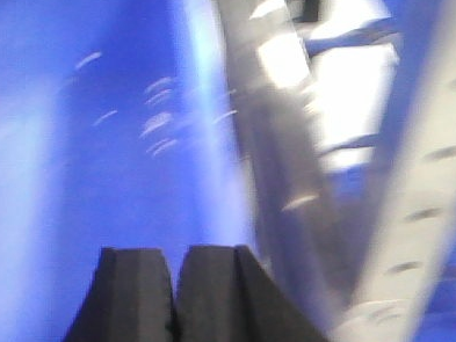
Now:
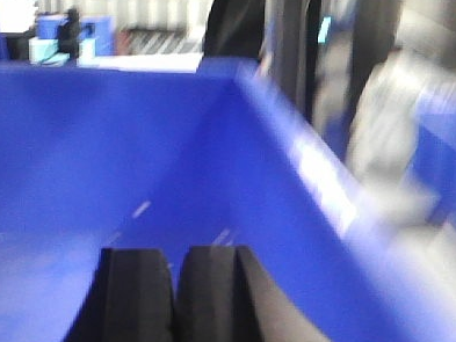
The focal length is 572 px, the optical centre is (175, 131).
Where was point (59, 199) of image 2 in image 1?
[17, 50]
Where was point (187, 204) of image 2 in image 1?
[131, 52]
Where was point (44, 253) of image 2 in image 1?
[9, 96]
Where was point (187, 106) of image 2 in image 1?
out of view
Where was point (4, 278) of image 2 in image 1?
out of view
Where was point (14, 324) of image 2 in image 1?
out of view
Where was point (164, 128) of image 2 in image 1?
out of view
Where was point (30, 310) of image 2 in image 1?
out of view
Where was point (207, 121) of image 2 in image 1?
out of view
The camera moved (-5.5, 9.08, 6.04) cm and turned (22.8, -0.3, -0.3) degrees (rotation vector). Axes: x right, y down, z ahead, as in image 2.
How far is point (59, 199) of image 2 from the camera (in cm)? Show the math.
In image 1: (17, 50)
Lens distortion: small
Without the rotation = (17, 50) rotated by (-22.8, 0.3, 0.3) degrees = (16, 281)
Shift in y = 281 - 199 = 82 px
Pixels from centre = 281 - 131 = 150 px
Depth = (focal length × move down - pixels from centre × move ahead) / shift = (572 × 9.08 - 150 × 6.04) / 82 = (5193.76 - 906) / 82 = 4287.76 / 82 = 52.3 cm
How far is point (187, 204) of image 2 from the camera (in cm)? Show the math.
In image 1: (131, 52)
Lens distortion: small
Without the rotation = (131, 52) rotated by (-22.8, 0.3, 0.3) degrees = (133, 283)
Shift in y = 283 - 204 = 79 px
Pixels from centre = 283 - 131 = 152 px
Depth = (focal length × move down - pixels from centre × move ahead) / shift = (572 × 9.08 - 152 × 6.04) / 79 = (5193.76 - 918.08) / 79 = 4275.68 / 79 = 54.1 cm
